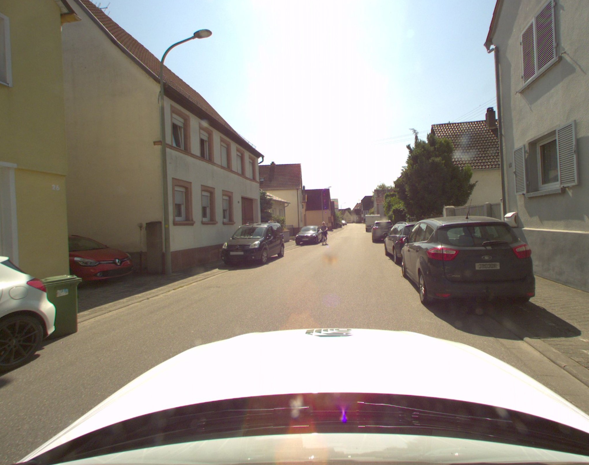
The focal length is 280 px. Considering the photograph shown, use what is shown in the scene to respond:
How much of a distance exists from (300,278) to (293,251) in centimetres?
986

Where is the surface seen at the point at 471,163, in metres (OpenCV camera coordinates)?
(11.51, -4.42, 16.96)

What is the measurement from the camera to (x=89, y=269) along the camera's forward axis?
8452 millimetres

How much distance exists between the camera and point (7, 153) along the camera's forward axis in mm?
5982

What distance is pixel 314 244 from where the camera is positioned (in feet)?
74.7

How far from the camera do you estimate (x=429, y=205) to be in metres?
16.3

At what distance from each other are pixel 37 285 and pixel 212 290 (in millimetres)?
3769

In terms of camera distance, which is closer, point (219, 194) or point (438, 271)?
point (438, 271)

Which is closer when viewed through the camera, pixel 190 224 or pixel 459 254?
pixel 459 254

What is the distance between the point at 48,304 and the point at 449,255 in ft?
18.7

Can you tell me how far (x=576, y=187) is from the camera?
4760mm

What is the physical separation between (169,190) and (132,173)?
1.38 metres

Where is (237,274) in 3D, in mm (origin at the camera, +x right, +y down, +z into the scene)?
(-1869, 1394, 9902)

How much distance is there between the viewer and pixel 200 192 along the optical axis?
12.7 metres

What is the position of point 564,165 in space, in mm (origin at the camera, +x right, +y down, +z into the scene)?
(5286, -1283, 4926)

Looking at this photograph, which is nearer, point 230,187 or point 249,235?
point 249,235

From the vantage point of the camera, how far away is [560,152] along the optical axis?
5010 millimetres

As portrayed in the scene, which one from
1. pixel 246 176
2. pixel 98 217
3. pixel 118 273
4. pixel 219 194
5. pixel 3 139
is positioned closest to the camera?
pixel 3 139

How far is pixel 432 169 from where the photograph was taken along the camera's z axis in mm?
16004

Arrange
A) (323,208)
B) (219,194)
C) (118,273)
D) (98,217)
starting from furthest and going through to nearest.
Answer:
(323,208) → (219,194) → (98,217) → (118,273)

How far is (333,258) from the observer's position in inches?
476

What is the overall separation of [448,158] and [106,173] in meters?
17.2

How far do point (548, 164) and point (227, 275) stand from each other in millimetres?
9506
